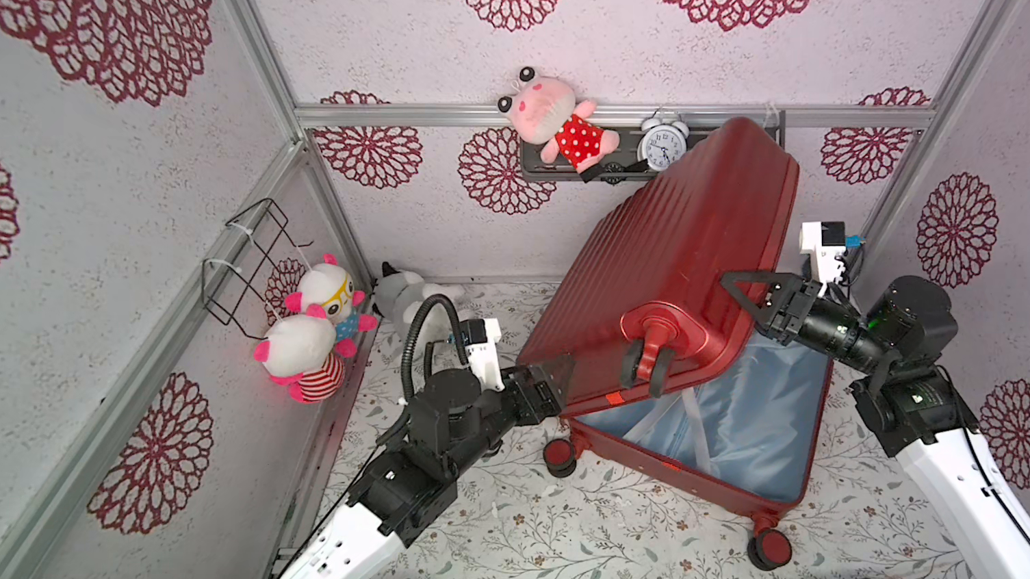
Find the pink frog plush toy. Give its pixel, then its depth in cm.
(551, 116), 84.9 cm
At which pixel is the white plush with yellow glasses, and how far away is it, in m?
(325, 291), 0.952 m
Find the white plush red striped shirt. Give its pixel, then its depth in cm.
(295, 350), 86.7 cm
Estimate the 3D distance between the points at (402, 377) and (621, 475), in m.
0.544
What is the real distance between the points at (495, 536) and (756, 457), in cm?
48.5
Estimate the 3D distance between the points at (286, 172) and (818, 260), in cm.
88.1
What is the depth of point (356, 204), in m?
1.110
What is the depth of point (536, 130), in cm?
85.9
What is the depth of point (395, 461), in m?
0.538
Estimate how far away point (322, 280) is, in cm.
94.9
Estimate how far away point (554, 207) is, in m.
1.128
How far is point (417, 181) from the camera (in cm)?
107.0
